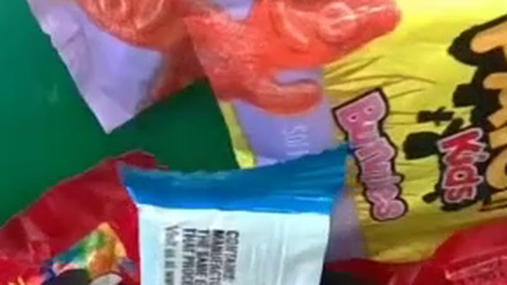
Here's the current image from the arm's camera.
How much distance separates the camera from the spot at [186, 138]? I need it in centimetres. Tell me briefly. The distance between the lens and the spot at [186, 138] is 9.5 centimetres.
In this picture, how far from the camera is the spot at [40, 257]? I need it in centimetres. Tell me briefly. Measured from the camera, the spot at [40, 257] is 9.6 centimetres away.
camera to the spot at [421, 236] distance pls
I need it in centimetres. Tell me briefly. The spot at [421, 236] lies at roughly 9.5 centimetres from the camera.
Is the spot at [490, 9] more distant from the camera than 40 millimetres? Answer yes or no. Yes.
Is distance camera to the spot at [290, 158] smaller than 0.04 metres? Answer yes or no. No.
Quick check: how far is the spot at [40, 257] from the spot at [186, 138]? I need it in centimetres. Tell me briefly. The estimated distance from the spot at [186, 138] to the spot at [40, 257] is 3.4 centimetres.
